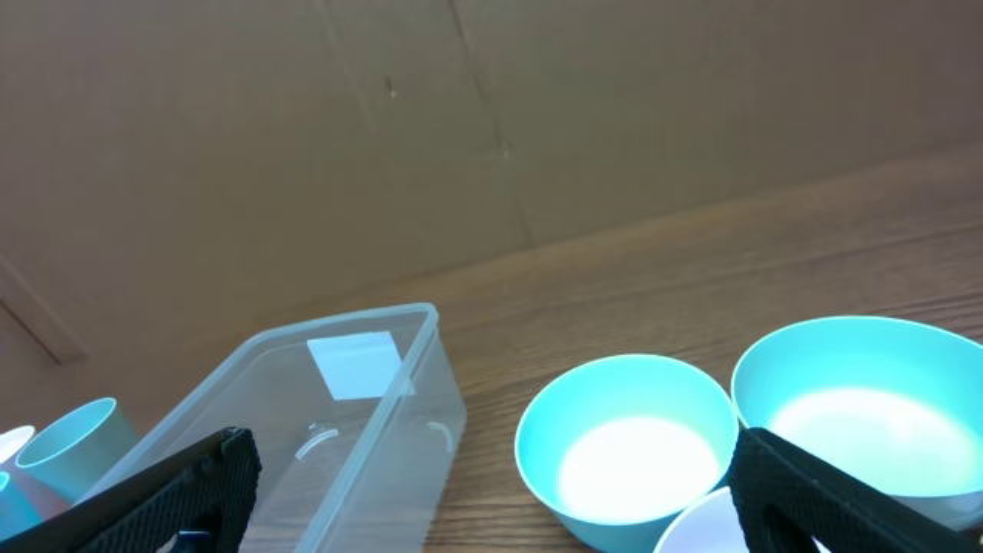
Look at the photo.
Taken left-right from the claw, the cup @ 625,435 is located 8.9cm to the right.
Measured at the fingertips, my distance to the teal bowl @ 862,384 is 29.7cm.
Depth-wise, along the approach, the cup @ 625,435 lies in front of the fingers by 17.9cm.
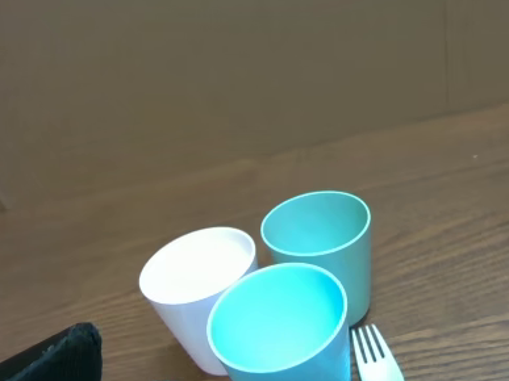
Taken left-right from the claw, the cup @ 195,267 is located 8.4cm to the left.
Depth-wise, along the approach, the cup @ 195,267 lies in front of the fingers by 17.8cm.
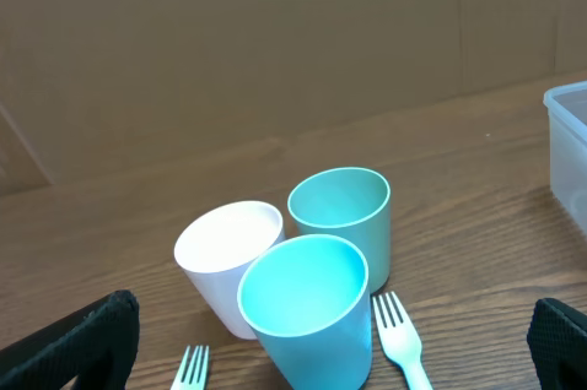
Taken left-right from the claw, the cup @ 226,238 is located 8.4cm to the left.
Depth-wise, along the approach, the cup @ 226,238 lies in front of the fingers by 17.8cm.
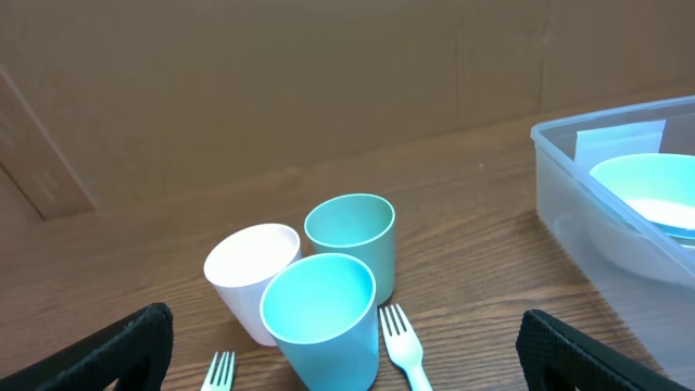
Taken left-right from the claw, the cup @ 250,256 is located 8.4cm to the left.
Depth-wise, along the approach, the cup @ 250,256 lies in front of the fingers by 17.7cm.
